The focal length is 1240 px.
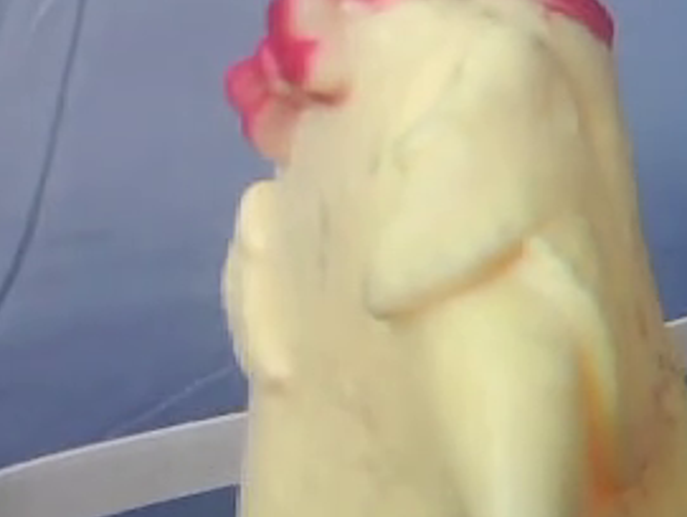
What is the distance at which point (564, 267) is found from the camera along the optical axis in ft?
0.378

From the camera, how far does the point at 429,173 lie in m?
0.117

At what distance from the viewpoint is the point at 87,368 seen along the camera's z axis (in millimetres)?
608

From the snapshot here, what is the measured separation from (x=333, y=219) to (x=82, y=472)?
24.1cm

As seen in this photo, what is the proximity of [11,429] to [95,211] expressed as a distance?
12.9cm

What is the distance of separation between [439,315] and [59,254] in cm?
46.4

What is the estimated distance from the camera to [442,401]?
115mm

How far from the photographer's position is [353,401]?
126mm

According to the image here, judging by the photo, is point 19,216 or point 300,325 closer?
point 300,325

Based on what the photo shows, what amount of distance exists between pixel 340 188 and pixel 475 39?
21 mm

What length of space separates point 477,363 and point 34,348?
501 mm

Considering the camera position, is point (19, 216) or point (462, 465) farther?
point (19, 216)

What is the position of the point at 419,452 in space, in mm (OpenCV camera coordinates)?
(7, 18, 117)

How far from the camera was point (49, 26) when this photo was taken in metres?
0.496

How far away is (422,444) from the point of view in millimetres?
117

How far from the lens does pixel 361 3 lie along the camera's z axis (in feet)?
0.422

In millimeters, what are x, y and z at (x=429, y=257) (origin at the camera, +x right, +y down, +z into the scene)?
(8, 0, 115)

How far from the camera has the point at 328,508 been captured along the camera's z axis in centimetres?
12.8

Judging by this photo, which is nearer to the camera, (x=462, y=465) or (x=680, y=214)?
(x=462, y=465)

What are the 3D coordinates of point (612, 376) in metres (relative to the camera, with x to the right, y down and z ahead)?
(0.025, 0.011, 0.117)

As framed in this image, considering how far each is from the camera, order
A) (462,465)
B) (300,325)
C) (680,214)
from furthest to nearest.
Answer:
1. (680,214)
2. (300,325)
3. (462,465)

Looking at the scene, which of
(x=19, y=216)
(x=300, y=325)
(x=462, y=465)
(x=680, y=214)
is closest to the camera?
(x=462, y=465)
